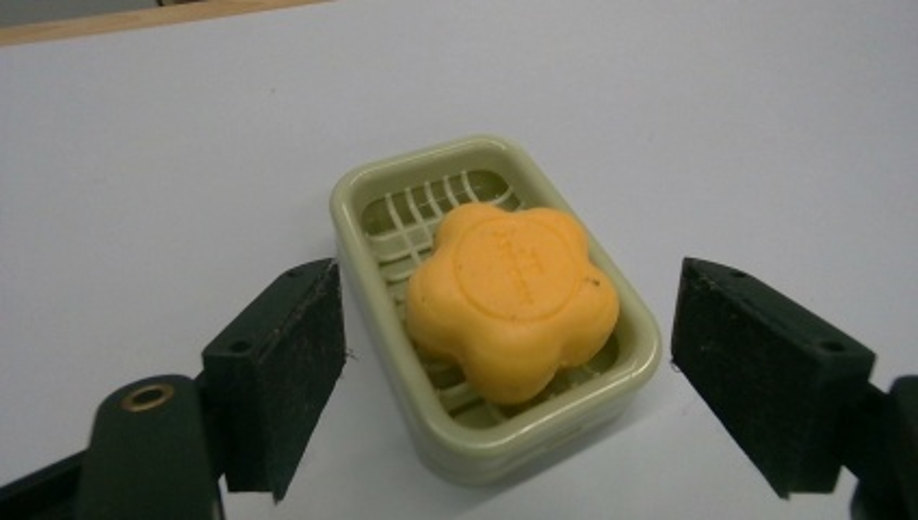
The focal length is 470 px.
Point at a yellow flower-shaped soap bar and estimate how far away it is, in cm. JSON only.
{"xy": [512, 310], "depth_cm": 13.2}
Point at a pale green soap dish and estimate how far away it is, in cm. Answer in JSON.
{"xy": [479, 438], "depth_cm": 13.0}
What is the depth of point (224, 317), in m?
0.184
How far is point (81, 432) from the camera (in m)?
0.156
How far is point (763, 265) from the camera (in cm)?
21.2
